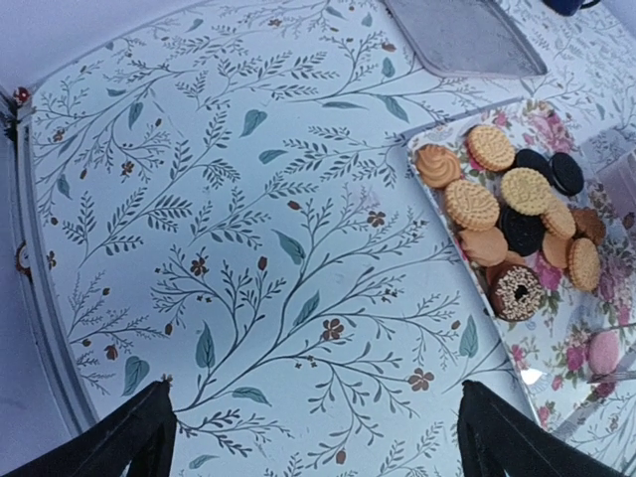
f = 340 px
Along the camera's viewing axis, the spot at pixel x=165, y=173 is 260mm out.
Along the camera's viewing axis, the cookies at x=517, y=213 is 249mm out.
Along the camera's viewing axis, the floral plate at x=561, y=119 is 315mm out.
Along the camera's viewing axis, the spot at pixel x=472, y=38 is 340mm out.
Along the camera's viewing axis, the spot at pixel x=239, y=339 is 225mm out.
